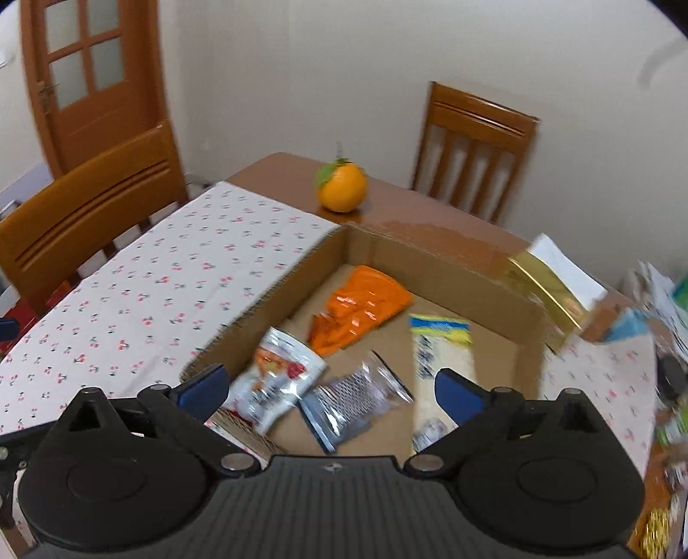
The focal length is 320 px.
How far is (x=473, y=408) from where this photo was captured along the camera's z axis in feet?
0.32

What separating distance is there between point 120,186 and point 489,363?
61.4 centimetres

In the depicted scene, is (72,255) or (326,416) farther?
(72,255)

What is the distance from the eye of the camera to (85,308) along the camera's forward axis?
0.34m

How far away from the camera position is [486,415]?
7.4 cm

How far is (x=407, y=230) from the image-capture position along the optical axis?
484mm

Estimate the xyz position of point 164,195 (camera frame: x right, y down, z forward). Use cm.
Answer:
(-30.9, -18.3, 51.4)

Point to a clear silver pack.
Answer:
(353, 400)

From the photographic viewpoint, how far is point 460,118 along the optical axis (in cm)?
89.3

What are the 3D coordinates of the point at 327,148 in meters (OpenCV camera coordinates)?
(-0.023, -0.650, 1.321)

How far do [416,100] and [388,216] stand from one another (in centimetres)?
78.5

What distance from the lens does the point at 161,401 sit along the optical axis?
0.255 ft

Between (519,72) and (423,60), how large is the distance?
0.34 metres

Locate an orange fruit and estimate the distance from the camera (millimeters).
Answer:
(342, 191), 461 millimeters

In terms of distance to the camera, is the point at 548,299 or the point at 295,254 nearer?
the point at 548,299

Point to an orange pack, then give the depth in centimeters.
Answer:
(361,310), 32.8 centimeters

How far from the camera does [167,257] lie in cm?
41.1

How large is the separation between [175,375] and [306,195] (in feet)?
1.20

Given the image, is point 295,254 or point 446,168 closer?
point 295,254

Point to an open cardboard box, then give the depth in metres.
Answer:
(452, 267), 0.329 metres

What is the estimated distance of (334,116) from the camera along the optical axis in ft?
3.92
